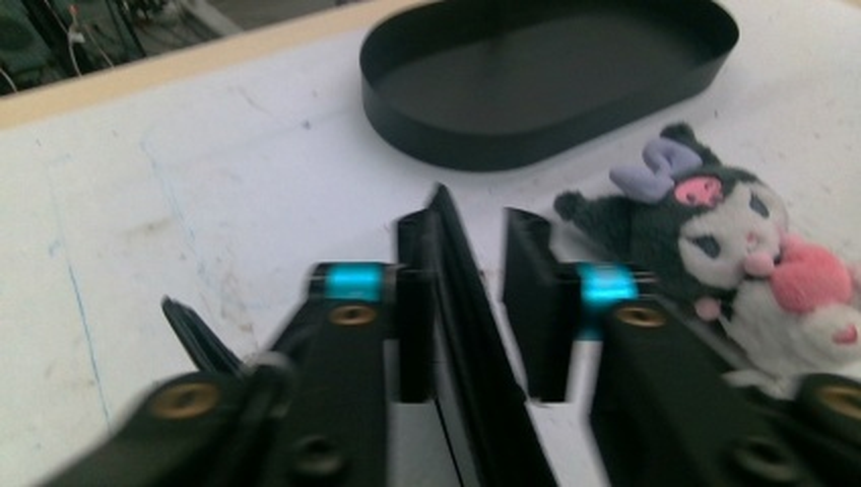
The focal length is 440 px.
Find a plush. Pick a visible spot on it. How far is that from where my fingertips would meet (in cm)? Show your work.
Where the fingertips would meet: at (468, 272), depth ≈ 11.4 cm
Plush: at (695, 222), depth ≈ 18.8 cm
Forward = object depth − fingertip depth = 18.8 − 11.4 = 7.4 cm
Right of the fingertips ≈ 10.4 cm
Down from the fingertips ≈ -1.7 cm
Straight-line distance = √(forward² + right² + down²) = √(7.4² + 10.4² + (-1.7)²) = 12.9 cm
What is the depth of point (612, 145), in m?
0.29
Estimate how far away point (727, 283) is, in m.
0.18
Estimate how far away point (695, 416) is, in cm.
5.3
